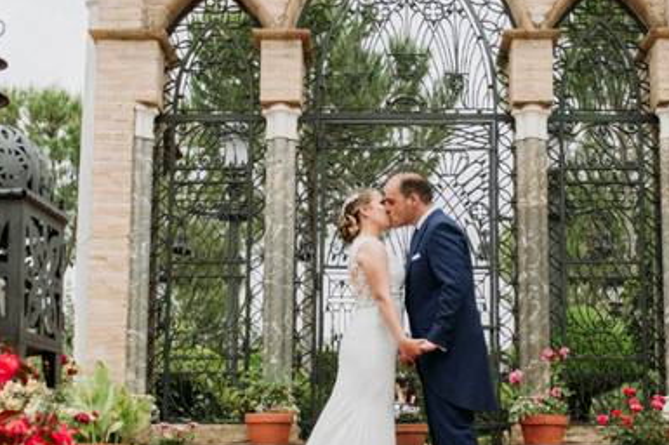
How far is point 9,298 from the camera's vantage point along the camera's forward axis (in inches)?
145

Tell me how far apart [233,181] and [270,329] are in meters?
1.26

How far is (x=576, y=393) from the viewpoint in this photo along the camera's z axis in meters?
9.19

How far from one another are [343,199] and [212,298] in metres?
1.31

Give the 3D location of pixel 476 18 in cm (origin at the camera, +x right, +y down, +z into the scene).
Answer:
(118, -168, 964)

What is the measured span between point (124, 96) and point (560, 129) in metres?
3.51

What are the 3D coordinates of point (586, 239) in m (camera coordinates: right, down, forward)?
(2.03, 0.13, 9.35)

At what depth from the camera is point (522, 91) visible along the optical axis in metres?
9.28

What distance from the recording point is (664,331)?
29.9 ft

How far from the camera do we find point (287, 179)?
928 centimetres

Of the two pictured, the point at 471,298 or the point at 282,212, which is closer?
the point at 471,298

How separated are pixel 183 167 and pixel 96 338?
5.04 ft

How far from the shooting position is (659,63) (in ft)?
30.6

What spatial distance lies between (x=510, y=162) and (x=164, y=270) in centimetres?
292

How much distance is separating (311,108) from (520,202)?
6.06ft

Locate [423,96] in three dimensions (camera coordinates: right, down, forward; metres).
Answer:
(0.73, -1.03, 9.54)

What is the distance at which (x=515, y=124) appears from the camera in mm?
9302

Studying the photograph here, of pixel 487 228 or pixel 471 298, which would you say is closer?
pixel 471 298

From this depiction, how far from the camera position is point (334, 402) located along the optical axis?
266 inches

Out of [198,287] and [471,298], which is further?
[198,287]

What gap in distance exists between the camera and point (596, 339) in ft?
29.9
